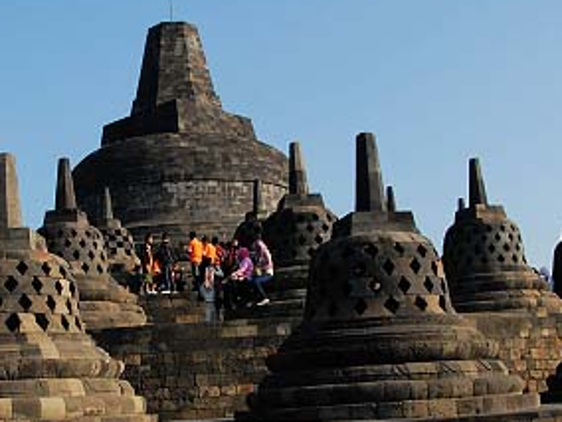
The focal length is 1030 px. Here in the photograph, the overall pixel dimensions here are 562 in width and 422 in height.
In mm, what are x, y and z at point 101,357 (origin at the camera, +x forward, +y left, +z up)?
(10162, 1792, -1466)

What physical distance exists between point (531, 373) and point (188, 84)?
20490mm

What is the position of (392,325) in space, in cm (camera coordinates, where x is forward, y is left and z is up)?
(1003, -107, -111)

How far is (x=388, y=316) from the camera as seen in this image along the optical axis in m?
10.2

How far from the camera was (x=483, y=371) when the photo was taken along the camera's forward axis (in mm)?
10021

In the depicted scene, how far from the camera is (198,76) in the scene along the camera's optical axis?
34.7 metres

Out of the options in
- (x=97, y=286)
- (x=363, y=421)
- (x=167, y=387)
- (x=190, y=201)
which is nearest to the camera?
(x=363, y=421)

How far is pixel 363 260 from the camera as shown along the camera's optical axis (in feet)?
34.2

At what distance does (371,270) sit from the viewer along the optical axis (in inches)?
409

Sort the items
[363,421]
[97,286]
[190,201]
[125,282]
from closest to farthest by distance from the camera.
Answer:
[363,421], [97,286], [125,282], [190,201]

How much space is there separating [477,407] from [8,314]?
4.54 metres

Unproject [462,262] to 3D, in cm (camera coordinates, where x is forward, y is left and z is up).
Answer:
(1931, -331, -96)

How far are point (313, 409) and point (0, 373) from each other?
291 centimetres

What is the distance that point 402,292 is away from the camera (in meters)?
10.4

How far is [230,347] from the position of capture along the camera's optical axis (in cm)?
1500

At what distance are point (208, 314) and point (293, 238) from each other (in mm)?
2480

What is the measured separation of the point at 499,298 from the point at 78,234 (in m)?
7.52

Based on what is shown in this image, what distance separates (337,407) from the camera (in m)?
9.44

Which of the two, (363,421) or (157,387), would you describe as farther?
(157,387)

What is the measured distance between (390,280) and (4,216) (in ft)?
13.2

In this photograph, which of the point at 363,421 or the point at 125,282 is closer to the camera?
the point at 363,421

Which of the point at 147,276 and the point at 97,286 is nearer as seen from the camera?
the point at 97,286

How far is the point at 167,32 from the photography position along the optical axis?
35.4m
